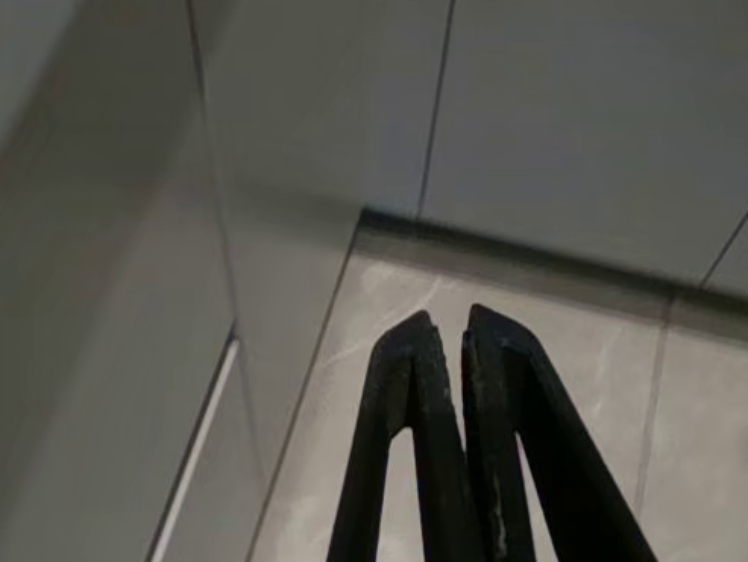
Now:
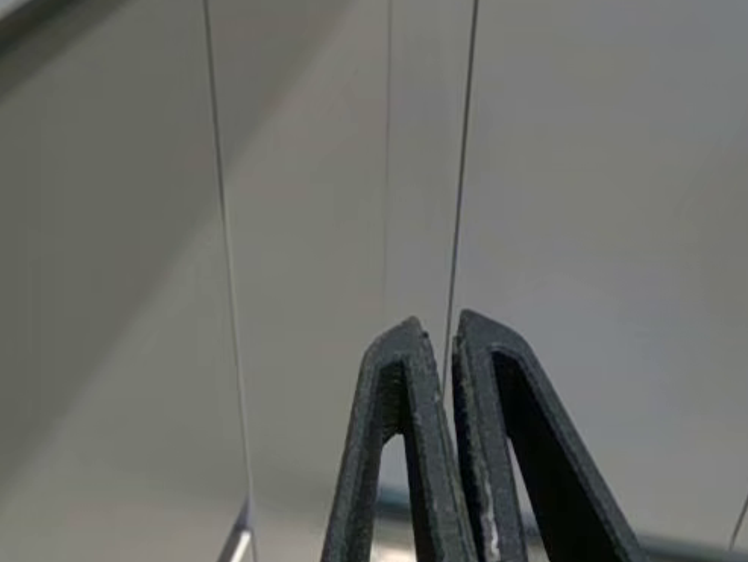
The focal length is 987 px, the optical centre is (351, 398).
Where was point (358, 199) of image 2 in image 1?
out of view
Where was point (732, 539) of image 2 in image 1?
[707, 274]
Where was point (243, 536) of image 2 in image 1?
[231, 348]
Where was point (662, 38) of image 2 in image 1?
out of view
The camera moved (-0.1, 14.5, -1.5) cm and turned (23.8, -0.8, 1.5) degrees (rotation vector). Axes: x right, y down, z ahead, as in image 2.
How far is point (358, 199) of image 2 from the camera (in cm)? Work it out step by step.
In image 1: out of view, so can't triangulate
Depth ≈ 72.1 cm
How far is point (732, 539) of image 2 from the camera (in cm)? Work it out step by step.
In image 1: (707, 274)
Lens distortion: small
Corrected for the turn = (707, 274) rotated by (-23.8, 0.8, -1.5) degrees = (737, 683)
Disparity in y = 683 - 539 = 144 px
Pixels from centre = 683 - 398 = 285 px
Depth = (focal length × move down - pixels from centre × move ahead) / disparity = (987 × 14.5 - 285 × (-1.5)) / 144 = (14311.5 - (-427.5)) / 144 = 14739 / 144 = 102.4 cm
